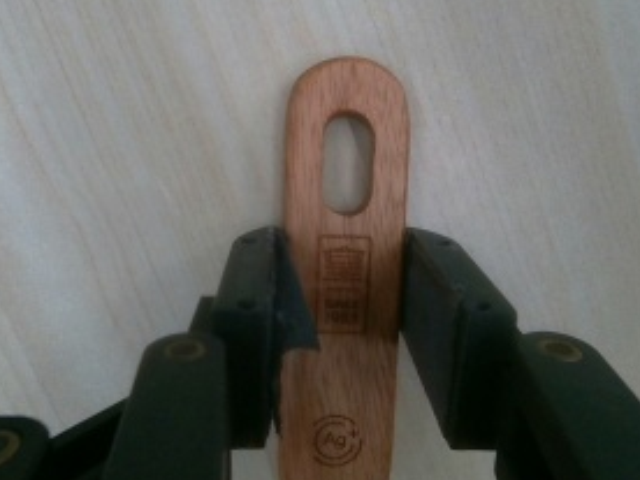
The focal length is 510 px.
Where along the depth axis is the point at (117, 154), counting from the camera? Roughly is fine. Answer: 4 inches
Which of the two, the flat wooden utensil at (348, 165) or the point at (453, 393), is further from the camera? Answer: the flat wooden utensil at (348, 165)
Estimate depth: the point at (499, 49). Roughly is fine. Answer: 4 inches
